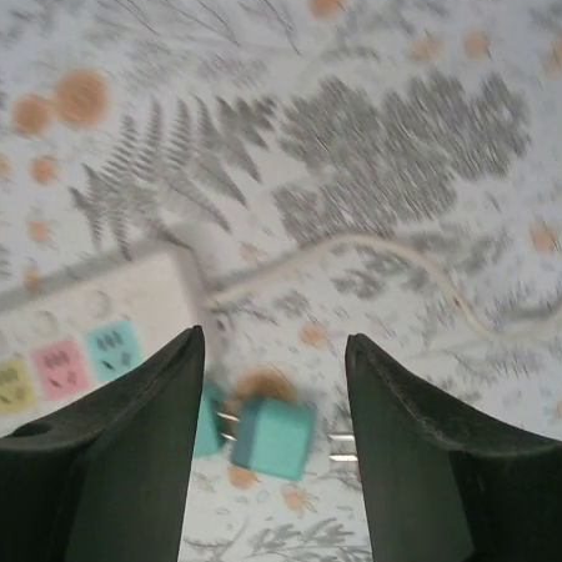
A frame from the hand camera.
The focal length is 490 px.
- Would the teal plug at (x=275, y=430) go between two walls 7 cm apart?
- Yep.
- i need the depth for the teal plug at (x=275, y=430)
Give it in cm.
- 29.2 cm.
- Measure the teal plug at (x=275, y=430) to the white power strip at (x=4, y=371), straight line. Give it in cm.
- 18.7 cm.
